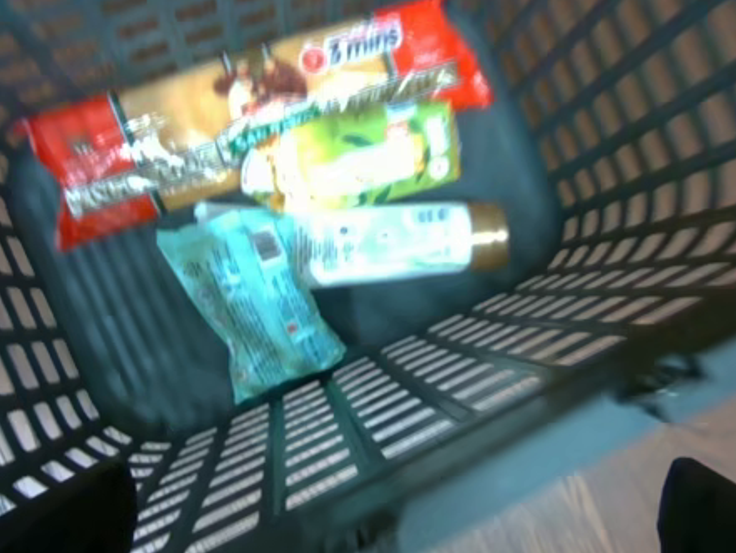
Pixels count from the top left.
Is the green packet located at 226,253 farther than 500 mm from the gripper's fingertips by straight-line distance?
no

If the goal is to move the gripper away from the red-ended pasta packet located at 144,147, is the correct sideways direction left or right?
right

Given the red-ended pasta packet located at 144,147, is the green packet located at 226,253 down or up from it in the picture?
down

